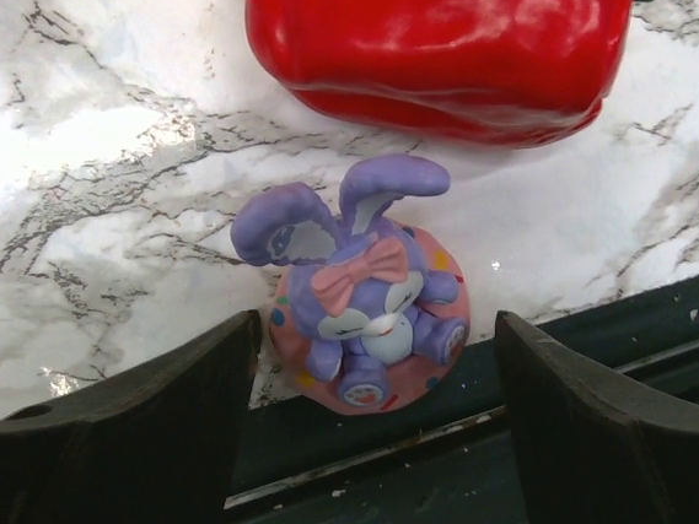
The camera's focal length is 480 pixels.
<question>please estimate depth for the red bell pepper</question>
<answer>In this image, the depth of the red bell pepper is roughly 10 cm.</answer>
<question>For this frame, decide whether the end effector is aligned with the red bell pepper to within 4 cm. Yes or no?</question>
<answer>no</answer>
